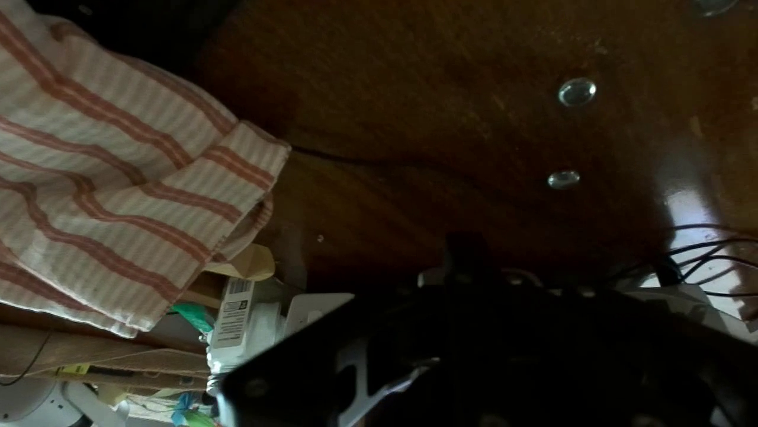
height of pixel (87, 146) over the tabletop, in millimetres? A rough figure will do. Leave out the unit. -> 58
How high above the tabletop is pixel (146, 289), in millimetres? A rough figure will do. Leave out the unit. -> 91
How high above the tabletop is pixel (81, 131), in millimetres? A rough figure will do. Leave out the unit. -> 61
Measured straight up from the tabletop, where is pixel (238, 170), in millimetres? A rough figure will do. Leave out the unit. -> 47
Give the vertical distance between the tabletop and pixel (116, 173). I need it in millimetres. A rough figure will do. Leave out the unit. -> 55
